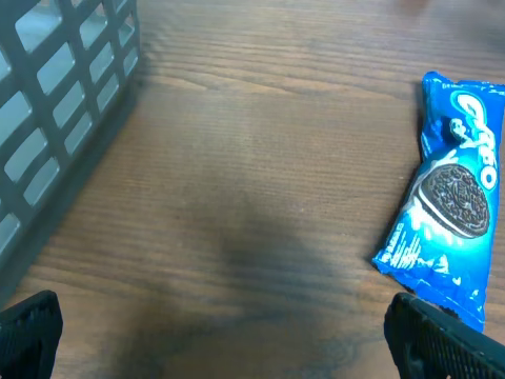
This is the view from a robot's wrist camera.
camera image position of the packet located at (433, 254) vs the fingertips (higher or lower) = Higher
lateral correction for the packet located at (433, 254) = Right
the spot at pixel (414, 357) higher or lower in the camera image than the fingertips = Lower
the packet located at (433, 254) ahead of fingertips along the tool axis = 8.1cm
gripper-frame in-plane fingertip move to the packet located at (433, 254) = 11.8cm to the right, then 4.1cm down
